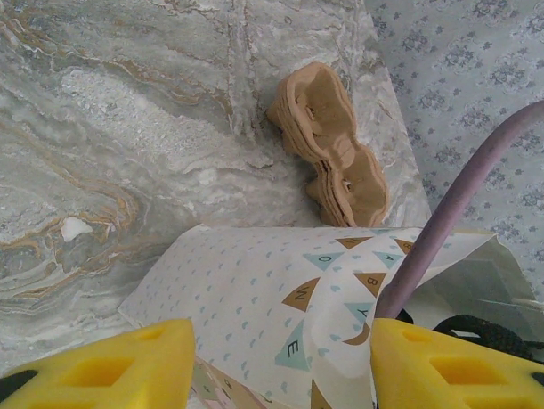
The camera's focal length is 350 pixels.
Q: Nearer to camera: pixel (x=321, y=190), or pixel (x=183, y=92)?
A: Of pixel (x=321, y=190) and pixel (x=183, y=92), nearest the camera position is pixel (x=183, y=92).
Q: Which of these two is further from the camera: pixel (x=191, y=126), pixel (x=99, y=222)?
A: Ranking pixel (x=191, y=126) and pixel (x=99, y=222) by depth, the farther comes out as pixel (x=191, y=126).
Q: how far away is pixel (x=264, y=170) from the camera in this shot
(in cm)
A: The depth of pixel (x=264, y=170) is 41.5 cm.
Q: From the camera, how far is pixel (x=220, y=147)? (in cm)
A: Pixel (x=220, y=147) appears at a camera distance of 37.7 cm.
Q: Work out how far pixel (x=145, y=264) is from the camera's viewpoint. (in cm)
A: The z-distance from the camera to pixel (x=145, y=264) is 31.0 cm.
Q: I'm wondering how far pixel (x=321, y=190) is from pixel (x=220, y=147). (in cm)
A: Pixel (x=220, y=147) and pixel (x=321, y=190) sit about 13.1 cm from each other.
